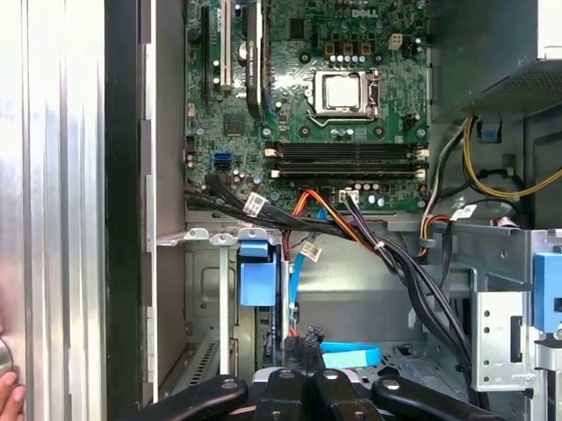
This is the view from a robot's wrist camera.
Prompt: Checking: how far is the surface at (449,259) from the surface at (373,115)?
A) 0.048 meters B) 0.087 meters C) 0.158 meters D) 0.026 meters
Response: C) 0.158 meters

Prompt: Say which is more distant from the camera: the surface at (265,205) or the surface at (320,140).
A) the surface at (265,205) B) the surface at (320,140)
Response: B) the surface at (320,140)

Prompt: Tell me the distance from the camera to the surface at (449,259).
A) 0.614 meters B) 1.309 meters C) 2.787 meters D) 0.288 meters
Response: D) 0.288 meters

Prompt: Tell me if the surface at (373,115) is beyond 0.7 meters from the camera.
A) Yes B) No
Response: B) No

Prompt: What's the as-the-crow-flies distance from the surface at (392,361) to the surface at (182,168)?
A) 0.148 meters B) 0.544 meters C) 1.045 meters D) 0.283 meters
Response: D) 0.283 meters

